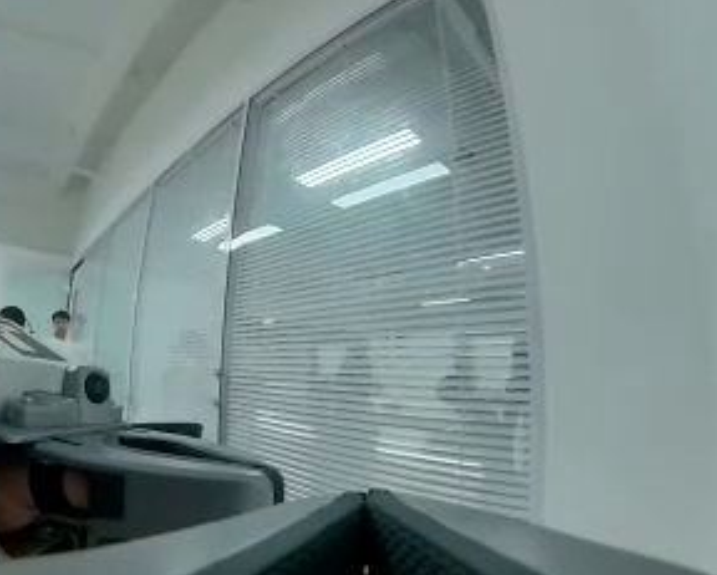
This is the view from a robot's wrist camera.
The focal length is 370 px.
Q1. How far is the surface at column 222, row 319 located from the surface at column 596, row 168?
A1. 1.34m

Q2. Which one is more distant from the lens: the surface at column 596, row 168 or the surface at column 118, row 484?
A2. the surface at column 596, row 168

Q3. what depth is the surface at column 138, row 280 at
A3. 2.28m

